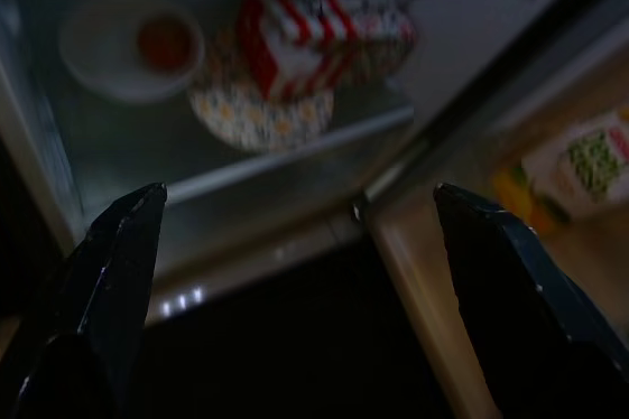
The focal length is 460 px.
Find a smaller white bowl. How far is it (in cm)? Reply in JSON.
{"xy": [129, 47], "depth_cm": 52.0}
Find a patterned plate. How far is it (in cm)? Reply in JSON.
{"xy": [259, 111], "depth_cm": 55.0}
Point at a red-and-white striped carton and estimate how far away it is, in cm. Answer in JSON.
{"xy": [316, 31], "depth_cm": 48.7}
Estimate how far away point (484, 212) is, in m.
0.088
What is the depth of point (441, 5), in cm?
53.1
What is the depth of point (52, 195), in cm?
30.0
